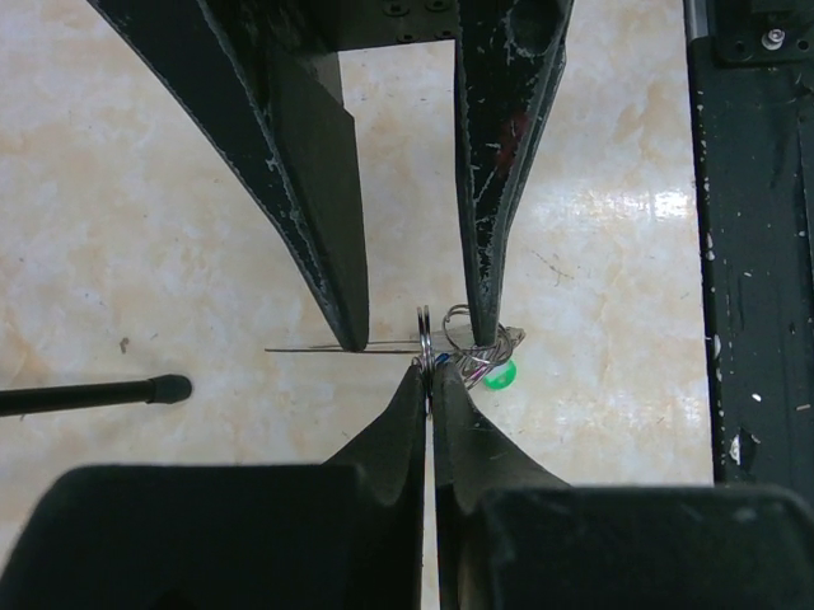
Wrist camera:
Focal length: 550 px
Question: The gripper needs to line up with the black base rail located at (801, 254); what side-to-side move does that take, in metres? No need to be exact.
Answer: Roughly 0.24 m right.

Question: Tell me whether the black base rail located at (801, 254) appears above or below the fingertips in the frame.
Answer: In the frame, the black base rail located at (801, 254) is above the fingertips.

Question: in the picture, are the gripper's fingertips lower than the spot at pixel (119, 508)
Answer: No.

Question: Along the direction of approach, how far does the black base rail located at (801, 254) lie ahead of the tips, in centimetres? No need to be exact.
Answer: 17 cm more.

